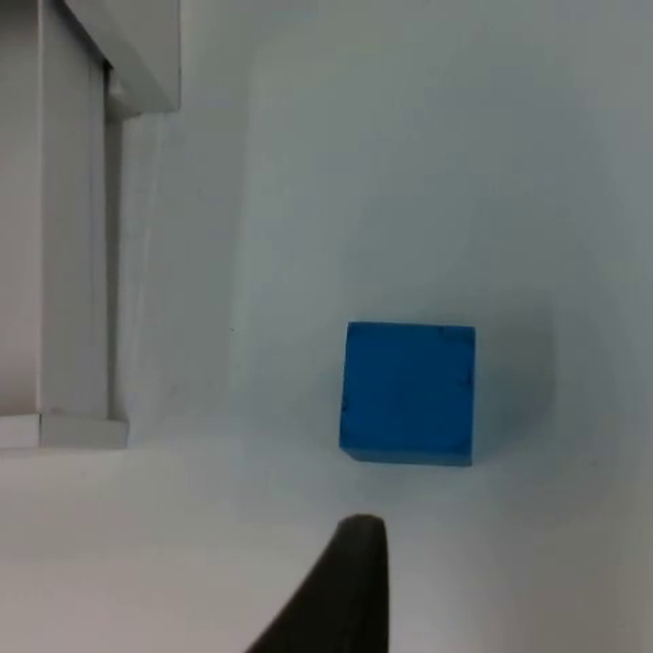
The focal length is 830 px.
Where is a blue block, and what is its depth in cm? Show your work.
Location: (408, 392)
Edge pixels: (342, 391), (473, 396)
Span in the image = √((473 − 342)² + (396 − 391)²) = 131 px
True span ≈ 5.0 cm
Distance = focal length × true span / span in the image = 830 × 5.0 / 131 = 31.7 cm
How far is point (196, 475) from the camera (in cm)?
36.1
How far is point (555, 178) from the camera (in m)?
0.39
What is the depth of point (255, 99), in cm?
40.8
